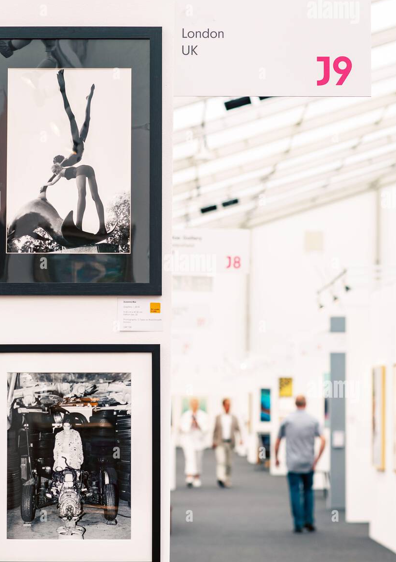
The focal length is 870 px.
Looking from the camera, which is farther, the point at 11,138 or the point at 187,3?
the point at 187,3

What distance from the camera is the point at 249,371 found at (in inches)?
959

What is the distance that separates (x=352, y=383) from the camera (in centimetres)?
1166

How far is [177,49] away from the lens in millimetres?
2956

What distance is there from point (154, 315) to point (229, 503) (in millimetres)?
11918

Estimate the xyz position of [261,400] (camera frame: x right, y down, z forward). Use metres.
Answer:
(1.54, 2.91, 21.22)

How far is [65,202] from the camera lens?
8.27 feet

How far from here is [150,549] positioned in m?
2.44

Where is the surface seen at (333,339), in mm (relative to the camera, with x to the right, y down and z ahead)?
(1952, 839, 12576)

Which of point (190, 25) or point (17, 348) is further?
point (190, 25)

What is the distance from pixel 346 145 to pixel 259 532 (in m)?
9.88

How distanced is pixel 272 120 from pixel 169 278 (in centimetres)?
1218

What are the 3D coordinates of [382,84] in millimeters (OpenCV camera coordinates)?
(2988, -3182, 14157)

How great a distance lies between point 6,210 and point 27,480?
772 millimetres

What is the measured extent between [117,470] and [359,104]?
527 inches

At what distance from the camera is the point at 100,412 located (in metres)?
2.49

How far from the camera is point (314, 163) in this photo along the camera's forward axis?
61.3 ft

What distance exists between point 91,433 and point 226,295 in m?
25.8

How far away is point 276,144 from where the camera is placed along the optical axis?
1600 centimetres

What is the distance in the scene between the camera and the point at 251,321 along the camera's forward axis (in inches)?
1115

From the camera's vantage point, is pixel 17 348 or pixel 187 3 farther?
pixel 187 3
